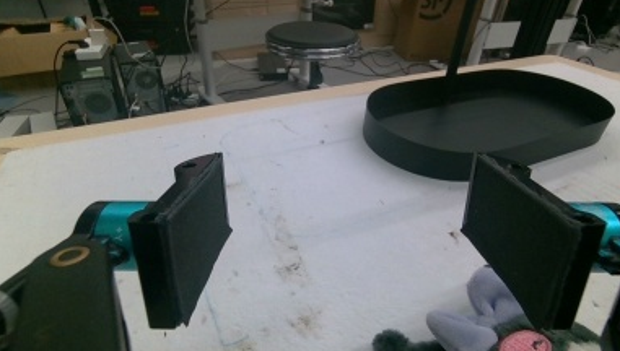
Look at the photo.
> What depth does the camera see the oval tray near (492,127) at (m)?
About 0.391 meters
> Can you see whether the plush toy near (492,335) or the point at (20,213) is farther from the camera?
The point at (20,213)
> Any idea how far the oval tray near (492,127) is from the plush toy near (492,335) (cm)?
About 30.8 centimeters
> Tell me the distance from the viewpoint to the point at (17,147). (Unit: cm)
About 33.6 centimeters
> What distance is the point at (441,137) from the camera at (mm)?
About 368 millimeters
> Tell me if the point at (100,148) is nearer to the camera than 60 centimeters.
Yes
